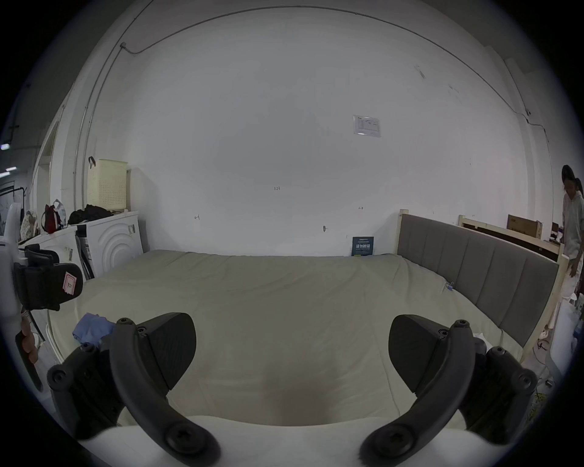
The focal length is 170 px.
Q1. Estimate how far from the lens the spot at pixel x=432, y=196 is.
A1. About 45.4 in

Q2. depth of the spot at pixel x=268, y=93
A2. About 40.3 in

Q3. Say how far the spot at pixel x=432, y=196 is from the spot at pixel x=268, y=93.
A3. About 62.3 in

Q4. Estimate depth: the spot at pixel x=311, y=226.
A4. About 48.7 in

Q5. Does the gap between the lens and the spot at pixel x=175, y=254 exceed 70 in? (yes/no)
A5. No

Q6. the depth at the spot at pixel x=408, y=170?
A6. About 44.1 in

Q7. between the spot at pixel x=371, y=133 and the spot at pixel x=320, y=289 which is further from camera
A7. The spot at pixel x=371, y=133

